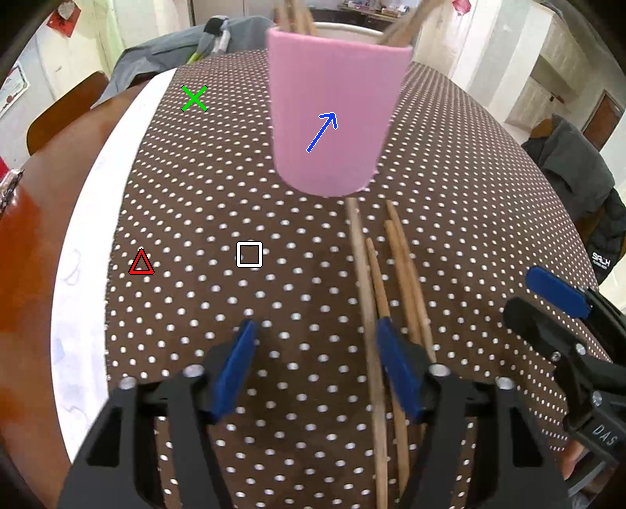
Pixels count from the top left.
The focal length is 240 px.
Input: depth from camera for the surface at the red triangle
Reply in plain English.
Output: The picture puts the surface at the red triangle at a depth of 119 millimeters.
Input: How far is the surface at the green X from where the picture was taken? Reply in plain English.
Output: The surface at the green X is at a depth of 208 millimeters.
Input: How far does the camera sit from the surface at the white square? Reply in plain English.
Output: Measured from the camera, the surface at the white square is 127 millimeters away.
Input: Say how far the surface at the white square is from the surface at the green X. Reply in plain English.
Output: From the surface at the white square to the surface at the green X it is 229 millimeters.
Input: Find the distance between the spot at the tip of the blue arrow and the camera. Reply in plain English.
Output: In camera coordinates, the spot at the tip of the blue arrow has a depth of 95 millimeters.
